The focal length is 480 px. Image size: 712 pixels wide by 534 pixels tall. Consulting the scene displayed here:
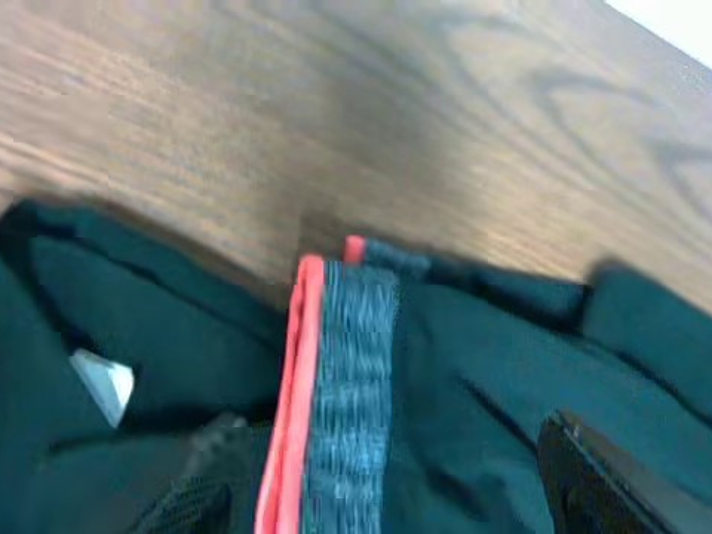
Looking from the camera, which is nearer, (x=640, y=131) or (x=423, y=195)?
(x=423, y=195)

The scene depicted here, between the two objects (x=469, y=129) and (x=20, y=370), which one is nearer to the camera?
(x=20, y=370)

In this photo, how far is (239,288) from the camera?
0.774ft

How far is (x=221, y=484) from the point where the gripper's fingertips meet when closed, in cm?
3.8

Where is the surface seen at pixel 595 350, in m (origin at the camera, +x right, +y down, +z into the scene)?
(0.149, 0.052, 0.288)

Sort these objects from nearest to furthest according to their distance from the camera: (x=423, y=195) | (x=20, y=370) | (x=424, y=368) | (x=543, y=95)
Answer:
1. (x=20, y=370)
2. (x=424, y=368)
3. (x=423, y=195)
4. (x=543, y=95)

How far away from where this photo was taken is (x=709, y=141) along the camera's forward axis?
1.154 feet

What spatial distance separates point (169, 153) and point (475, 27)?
0.210 m

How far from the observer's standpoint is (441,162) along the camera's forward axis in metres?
0.293

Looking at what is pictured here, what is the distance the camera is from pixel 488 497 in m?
0.251

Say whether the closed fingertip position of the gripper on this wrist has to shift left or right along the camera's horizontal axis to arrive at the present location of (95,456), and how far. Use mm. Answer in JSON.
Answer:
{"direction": "left", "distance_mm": 101}

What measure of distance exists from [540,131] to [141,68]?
0.242m

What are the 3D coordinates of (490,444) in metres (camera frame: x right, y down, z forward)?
(0.073, 0.096, 0.255)

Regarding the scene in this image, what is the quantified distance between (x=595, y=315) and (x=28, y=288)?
30.0 centimetres

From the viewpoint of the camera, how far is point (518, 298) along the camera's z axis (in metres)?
0.291

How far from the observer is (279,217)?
0.264 meters

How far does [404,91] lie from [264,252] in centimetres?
13.2

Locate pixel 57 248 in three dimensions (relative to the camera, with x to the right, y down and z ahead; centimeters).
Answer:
(-12.1, -0.8, 20.6)

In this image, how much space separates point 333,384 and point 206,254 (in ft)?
0.332

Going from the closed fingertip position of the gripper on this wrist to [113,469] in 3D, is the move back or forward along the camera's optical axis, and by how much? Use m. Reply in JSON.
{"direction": "forward", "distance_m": 0.085}

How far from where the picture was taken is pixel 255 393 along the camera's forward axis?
21.9 centimetres

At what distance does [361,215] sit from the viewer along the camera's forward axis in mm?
276

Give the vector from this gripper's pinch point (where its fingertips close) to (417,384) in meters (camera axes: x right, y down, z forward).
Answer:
(0.026, 0.029, 0.159)

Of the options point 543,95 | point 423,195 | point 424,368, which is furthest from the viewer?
point 543,95

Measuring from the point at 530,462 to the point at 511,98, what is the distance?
289 mm

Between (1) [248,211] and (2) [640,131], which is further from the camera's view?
(2) [640,131]

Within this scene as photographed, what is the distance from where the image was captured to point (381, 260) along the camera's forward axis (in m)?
0.270
